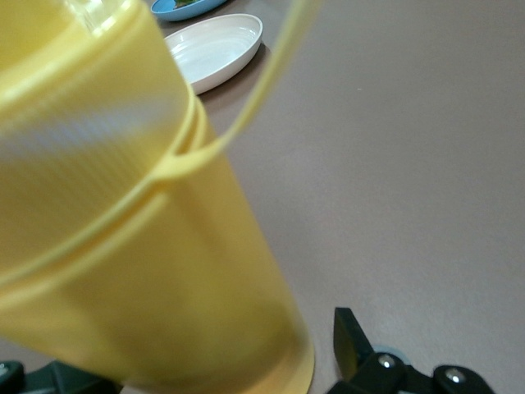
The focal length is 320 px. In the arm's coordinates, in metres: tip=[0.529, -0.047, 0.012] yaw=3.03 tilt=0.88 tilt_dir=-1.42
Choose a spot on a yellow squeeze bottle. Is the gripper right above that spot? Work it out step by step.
Yellow squeeze bottle: at (124, 213)
Where the gripper would land: (243, 313)
Offset right in the picture ≈ 0.011 m, ignoring height (the point only appears left of the landing spot because of the viewpoint)
Offset up in the picture ≈ -0.018 m, ignoring height (the point only appears above the landing spot because of the viewpoint)
Picture right, in the arm's axes = (cos(yaw), sin(yaw)) = (cos(3.03), sin(3.03)) = (-0.994, 0.111)
Picture up, in the arm's axes = (-sin(yaw), cos(yaw)) = (-0.111, -0.994)
Move = offset right × picture right + offset up × picture up = 0.011 × (-0.994, 0.111) + (-0.018) × (-0.111, -0.994) = (-0.009, 0.019) m
Target = tip + move = (0.529, -0.047) + (-0.009, 0.019) = (0.520, -0.028) m
Length of the move = √((-0.009)² + 0.019²) = 0.021 m
Lined up (within 0.02 m)? 0.021 ≥ 0.02, so no
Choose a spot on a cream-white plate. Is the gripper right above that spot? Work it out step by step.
Cream-white plate: at (215, 49)
Where the gripper would land: (243, 313)
Offset right in the picture ≈ -0.058 m
Offset up in the picture ≈ 0.385 m
Picture right, in the arm's axes = (cos(yaw), sin(yaw)) = (cos(3.03), sin(3.03)) = (-0.994, 0.111)
Picture up, in the arm's axes = (-sin(yaw), cos(yaw)) = (-0.111, -0.994)
Move = offset right × picture right + offset up × picture up = -0.058 × (-0.994, 0.111) + 0.385 × (-0.111, -0.994) = (0.015, -0.389) m
Target = tip + move = (0.529, -0.047) + (0.015, -0.389) = (0.544, -0.436) m
Length of the move = √(0.015² + (-0.389)²) = 0.389 m
Lined up (within 0.02 m)? 0.389 ≥ 0.02, so no
